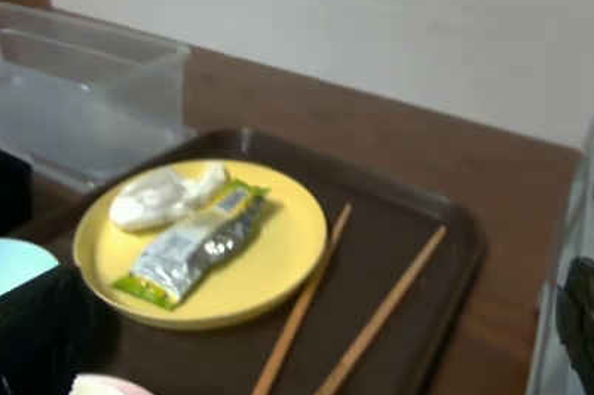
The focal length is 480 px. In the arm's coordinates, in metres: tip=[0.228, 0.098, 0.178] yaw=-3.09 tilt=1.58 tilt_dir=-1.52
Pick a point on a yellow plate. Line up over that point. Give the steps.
Yellow plate: at (254, 281)
Where the gripper would land: below the picture
Error right in the picture ~ -0.036 m
Error up in the picture ~ 0.192 m
Picture right, in the arm's axes = (cos(yaw), sin(yaw)) = (cos(-3.09), sin(-3.09)) = (-0.999, -0.052)
Picture up, in the arm's axes = (-sin(yaw), cos(yaw)) = (0.052, -0.999)
Move = error right * picture right + error up * picture up = -0.036 * (-0.999, -0.052) + 0.192 * (0.052, -0.999) = (0.046, -0.190) m
New position = tip + move = (0.228, 0.098) + (0.046, -0.190) = (0.274, -0.092) m
Distance to move = sqrt(0.046**2 + (-0.190)**2) = 0.195 m
Lined up before the move (within 0.02 m)? 0.195 >= 0.02, so no
